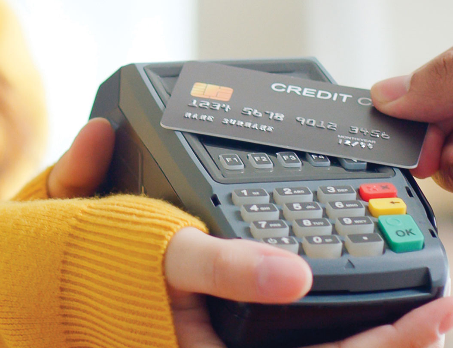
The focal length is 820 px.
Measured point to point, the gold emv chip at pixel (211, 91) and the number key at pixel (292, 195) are 2.4 inches apart.
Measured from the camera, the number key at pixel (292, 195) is 9.3 inches away.
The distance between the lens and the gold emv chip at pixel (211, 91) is 11.0 inches.
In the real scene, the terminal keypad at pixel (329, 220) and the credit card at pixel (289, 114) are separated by 2.1 inches, point to point.
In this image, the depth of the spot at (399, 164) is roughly 10.2 inches.
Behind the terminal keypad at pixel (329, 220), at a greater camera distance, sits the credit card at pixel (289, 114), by 1.6 inches.
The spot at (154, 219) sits 8.7 inches from the camera.
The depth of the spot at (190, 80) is 11.2 inches.
